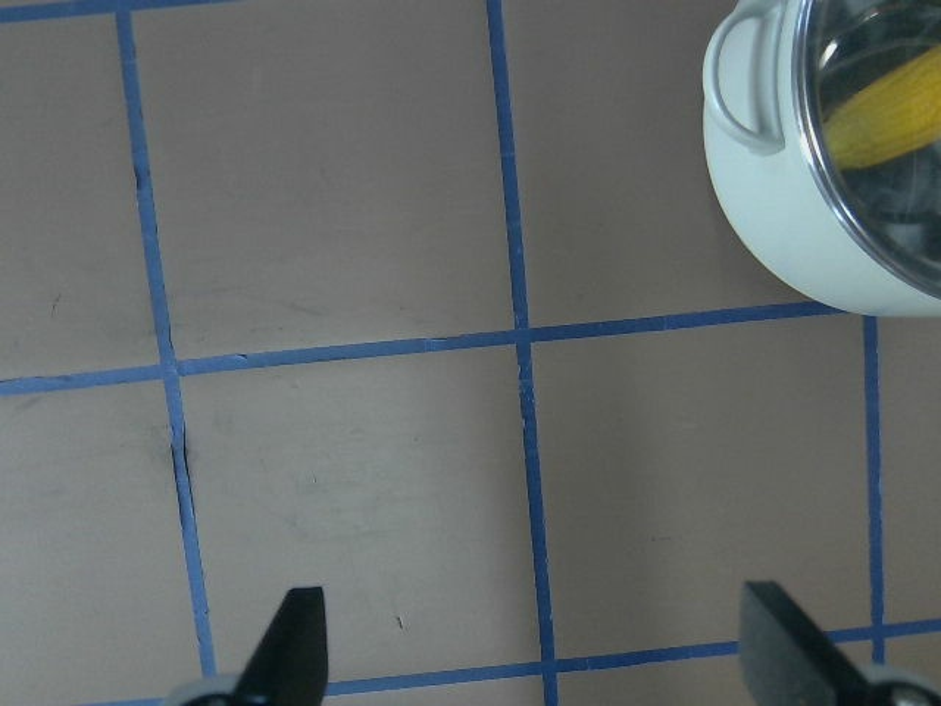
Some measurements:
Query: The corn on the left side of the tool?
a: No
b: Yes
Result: a
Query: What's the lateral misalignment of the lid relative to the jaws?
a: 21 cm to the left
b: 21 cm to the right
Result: b
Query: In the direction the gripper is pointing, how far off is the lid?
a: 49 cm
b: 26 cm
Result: b
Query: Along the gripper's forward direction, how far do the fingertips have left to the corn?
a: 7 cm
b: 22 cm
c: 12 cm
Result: b
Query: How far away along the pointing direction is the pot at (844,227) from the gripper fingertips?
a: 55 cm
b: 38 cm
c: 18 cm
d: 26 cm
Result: c
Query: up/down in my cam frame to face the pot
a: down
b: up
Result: b
